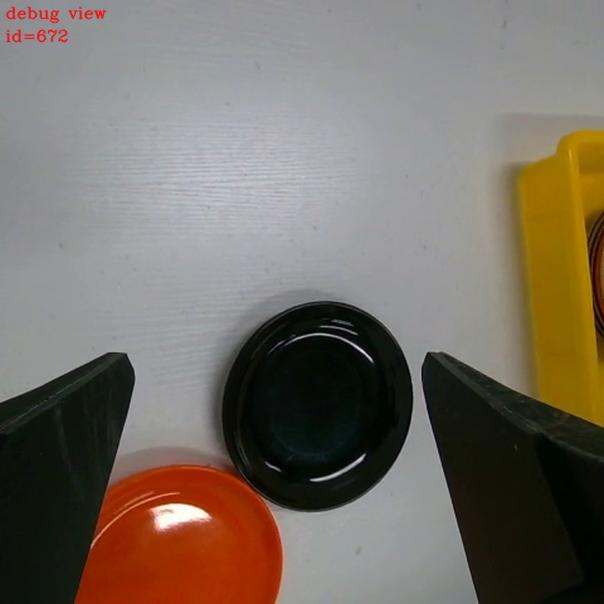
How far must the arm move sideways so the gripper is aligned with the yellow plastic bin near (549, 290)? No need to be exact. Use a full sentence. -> Taken left-right from the claw, the yellow plastic bin near (549, 290) is located 0.23 m to the right.
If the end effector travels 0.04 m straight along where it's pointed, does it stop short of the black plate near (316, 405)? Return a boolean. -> True
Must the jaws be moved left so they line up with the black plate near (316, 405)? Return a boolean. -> False
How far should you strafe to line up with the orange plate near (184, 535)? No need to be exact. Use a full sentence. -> Laterally, the orange plate near (184, 535) lies away from the gripper tips by 0.07 m to the left.
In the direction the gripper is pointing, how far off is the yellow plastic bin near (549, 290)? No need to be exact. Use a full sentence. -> Only counting the approach direction, the yellow plastic bin near (549, 290) is forward of the fingertip plane by 0.20 m.
